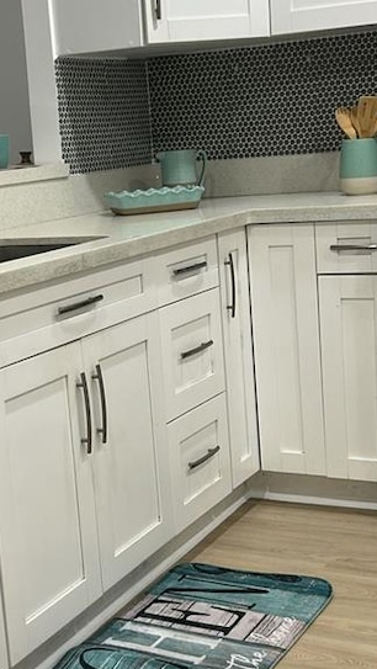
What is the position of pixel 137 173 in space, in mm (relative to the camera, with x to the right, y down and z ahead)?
(-185, -581, 4048)

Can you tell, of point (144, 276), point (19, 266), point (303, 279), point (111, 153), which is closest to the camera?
point (19, 266)

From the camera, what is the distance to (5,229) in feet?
10.9

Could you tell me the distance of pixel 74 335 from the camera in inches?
98.1

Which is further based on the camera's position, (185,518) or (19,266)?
(185,518)

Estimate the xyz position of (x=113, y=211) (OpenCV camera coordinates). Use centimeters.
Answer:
(-24, -39, 355)

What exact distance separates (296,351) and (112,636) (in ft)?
3.59

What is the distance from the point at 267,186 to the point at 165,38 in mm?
735

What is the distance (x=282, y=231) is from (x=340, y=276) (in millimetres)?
222

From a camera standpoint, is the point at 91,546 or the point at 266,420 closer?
the point at 91,546

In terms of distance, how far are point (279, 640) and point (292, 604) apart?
0.19 metres

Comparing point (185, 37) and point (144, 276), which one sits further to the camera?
point (185, 37)

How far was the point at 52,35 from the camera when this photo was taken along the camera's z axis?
352 cm

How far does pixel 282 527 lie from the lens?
3.30 meters

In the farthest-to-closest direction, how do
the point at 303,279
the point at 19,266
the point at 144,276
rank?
the point at 303,279 > the point at 144,276 > the point at 19,266

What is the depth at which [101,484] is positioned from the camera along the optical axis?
261 centimetres

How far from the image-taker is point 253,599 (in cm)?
280

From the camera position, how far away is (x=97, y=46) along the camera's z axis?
3.47 m

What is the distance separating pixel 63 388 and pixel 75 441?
0.13m

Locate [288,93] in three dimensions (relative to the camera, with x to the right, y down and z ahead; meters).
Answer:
(0.34, -0.83, 3.89)

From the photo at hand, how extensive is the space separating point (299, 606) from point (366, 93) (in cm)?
181

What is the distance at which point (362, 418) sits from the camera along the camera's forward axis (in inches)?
130

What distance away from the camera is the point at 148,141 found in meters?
4.16
